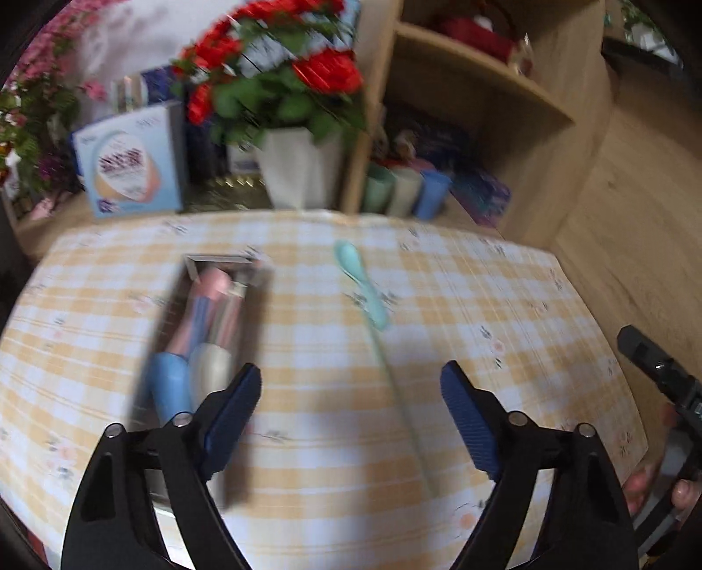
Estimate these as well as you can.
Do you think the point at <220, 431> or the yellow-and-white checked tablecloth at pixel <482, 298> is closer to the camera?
The point at <220, 431> is closest.

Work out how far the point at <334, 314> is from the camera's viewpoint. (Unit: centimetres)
Looks like 32.4 cm.

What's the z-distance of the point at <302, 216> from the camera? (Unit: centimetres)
44.8 cm or so.

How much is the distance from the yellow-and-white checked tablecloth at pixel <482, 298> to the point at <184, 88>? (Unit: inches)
Roughly 28.6 in.

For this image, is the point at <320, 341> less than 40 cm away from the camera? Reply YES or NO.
YES

